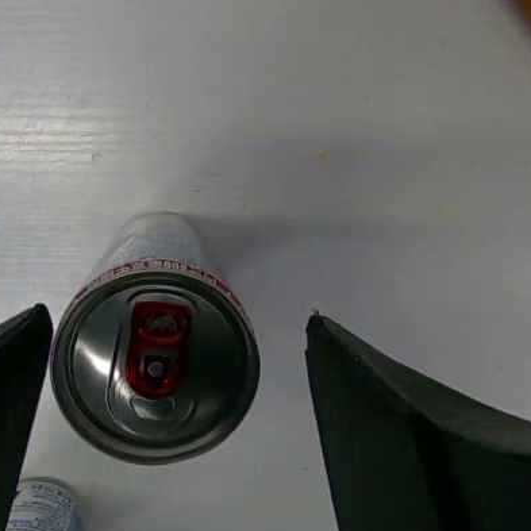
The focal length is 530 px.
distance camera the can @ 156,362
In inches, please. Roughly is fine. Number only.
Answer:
5
